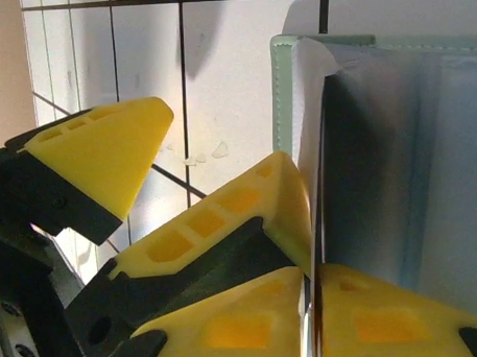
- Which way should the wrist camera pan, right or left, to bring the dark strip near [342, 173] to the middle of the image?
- Right
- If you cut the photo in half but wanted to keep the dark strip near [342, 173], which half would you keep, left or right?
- Right
